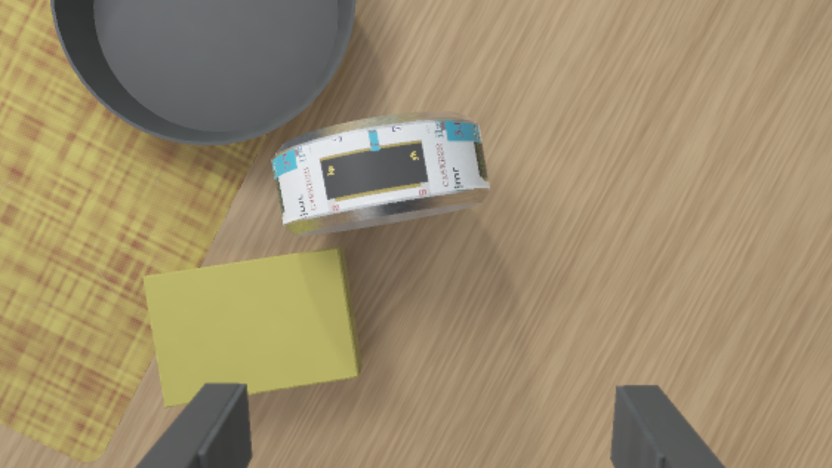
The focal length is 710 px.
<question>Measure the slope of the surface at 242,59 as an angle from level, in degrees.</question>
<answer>0</answer>
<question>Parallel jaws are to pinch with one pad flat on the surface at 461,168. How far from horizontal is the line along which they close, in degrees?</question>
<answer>46</answer>
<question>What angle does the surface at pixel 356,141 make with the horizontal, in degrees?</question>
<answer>10</answer>
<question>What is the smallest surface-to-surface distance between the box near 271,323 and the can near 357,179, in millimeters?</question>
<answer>7</answer>
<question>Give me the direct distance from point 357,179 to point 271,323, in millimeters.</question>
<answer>87</answer>
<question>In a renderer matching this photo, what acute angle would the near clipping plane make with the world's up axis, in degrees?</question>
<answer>88</answer>
